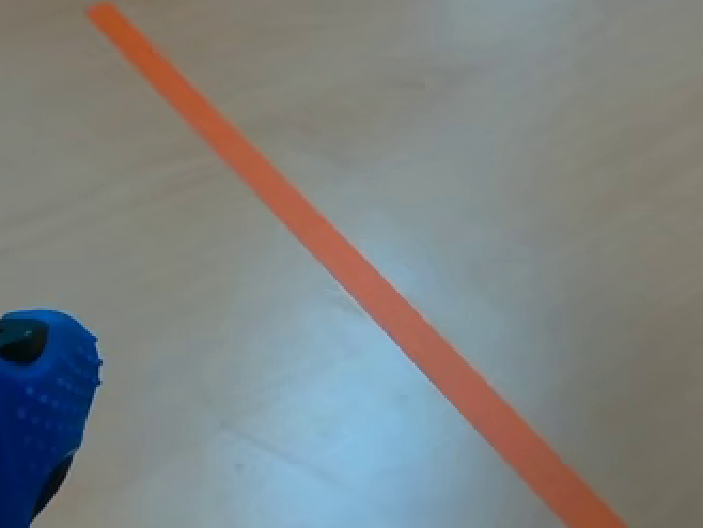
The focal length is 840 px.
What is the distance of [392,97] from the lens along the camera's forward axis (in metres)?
0.508

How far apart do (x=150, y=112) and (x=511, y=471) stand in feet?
0.956

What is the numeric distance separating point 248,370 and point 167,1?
0.309 meters

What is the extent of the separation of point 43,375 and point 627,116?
0.463 metres

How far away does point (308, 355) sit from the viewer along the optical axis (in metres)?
0.377

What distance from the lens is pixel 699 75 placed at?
535mm

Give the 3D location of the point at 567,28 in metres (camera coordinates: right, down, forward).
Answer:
(0.144, -0.156, 0.566)

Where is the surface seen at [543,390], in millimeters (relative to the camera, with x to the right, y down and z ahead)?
(85, 56, 368)

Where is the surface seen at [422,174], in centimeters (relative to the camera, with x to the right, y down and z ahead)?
(3.8, -4.9, 46.2)

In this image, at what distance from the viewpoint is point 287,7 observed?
22.42 inches

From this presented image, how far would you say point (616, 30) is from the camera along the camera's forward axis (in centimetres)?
56.6

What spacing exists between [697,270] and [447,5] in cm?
26.2

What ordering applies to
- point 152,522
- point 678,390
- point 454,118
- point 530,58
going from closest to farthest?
point 152,522 → point 678,390 → point 454,118 → point 530,58

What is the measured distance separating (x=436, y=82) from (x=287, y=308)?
0.199 m

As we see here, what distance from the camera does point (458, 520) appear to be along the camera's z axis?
324 mm

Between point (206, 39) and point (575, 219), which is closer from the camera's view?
point (575, 219)

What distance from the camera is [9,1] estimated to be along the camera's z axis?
565mm

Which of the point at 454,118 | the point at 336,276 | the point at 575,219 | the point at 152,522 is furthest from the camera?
the point at 454,118

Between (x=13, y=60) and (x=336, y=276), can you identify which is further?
(x=13, y=60)

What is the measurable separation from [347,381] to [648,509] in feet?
0.444

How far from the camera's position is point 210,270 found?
0.410 m

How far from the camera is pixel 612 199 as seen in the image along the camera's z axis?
0.454 metres

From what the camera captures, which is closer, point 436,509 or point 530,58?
point 436,509
